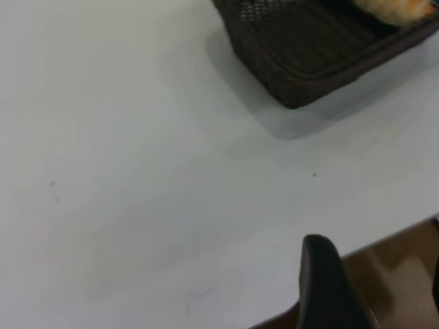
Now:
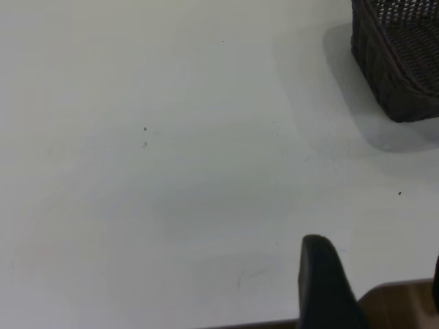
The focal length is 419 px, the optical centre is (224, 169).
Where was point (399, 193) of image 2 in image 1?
[314, 175]
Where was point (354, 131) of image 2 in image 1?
[258, 128]
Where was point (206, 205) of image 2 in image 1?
[137, 244]
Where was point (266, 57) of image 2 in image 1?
[156, 79]
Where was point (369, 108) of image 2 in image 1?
[265, 103]
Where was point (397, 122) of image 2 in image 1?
[293, 109]
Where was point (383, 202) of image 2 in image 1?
[301, 188]
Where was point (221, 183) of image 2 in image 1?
[145, 217]
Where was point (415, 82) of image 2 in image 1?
[293, 71]
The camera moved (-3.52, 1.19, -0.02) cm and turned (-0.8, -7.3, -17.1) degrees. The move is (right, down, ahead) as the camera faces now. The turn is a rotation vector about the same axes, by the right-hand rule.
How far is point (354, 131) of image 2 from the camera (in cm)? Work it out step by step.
Same point in image 1: (258, 128)
Lens distortion: small
With the camera's turn undone = (258, 128) rotated by (0.8, 7.3, 17.1) degrees = (324, 141)
Parallax in x = 324 - 354 = -30 px
Pixels from centre = 324 - 224 = 100 px
Depth = (focal length * move right - pixels from centre * move ahead) / parallax = (419 * (-3.52) - 100 * (-0.02)) / (-30) = (-1474.88 - (-2)) / (-30) = -1472.88 / (-30) = 49.1 cm
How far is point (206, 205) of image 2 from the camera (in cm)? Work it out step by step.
Same point in image 1: (137, 244)
Lens distortion: small
With the camera's turn undone = (137, 244) rotated by (0.8, 7.3, 17.1) degrees = (174, 216)
Parallax in x = 174 - 206 = -32 px
Pixels from centre = 174 - 224 = -50 px
Depth = (focal length * move right - pixels from centre * move ahead) / parallax = (419 * (-3.52) - (-50) * (-0.02)) / (-32) = (-1474.88 - 1) / (-32) = -1475.88 / (-32) = 46.1 cm
